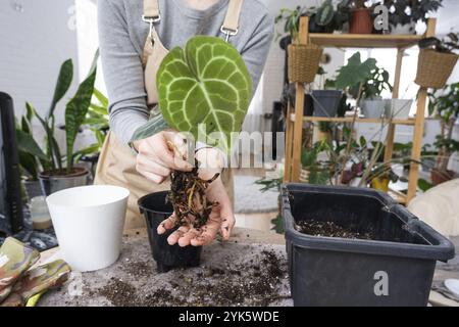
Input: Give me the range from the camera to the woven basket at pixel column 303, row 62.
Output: Somewhere near 182.1cm.
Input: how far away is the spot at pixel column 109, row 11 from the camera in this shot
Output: It's roughly 92.8cm from the lens.
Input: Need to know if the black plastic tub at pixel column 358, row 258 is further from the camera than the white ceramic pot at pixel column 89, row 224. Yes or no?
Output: no
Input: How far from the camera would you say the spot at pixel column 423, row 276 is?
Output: Maybe 62.3cm.
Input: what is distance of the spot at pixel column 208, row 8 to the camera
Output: Looks like 97.8cm.
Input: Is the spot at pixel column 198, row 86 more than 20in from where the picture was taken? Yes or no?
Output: yes
